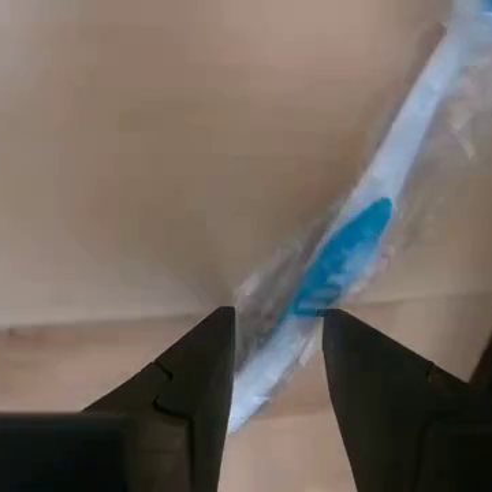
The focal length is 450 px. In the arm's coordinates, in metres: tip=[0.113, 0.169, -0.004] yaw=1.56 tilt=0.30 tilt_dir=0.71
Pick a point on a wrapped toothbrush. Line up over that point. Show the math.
Wrapped toothbrush: pixel (360, 246)
Where the gripper would land: (282, 307)
Offset right in the picture ≈ 0.019 m
Offset up in the picture ≈ 0.015 m
Picture right, in the arm's axes = (cos(yaw), sin(yaw)) = (cos(1.56), sin(1.56)) = (0.011, 1.000)
Picture up, in the arm's axes = (-sin(yaw), cos(yaw)) = (-1.000, 0.011)
Move = offset right · picture right + offset up · picture up = 0.019 · (0.011, 1.000) + 0.015 · (-1.000, 0.011) = (-0.015, 0.019) m
New position = tip + move = (0.113, 0.169) + (-0.015, 0.019) = (0.098, 0.188) m
Distance to move = √((-0.015)² + 0.019²) = 0.024 m
Lined up before the move (within 0.02 m)? 0.024 ≥ 0.02, so no
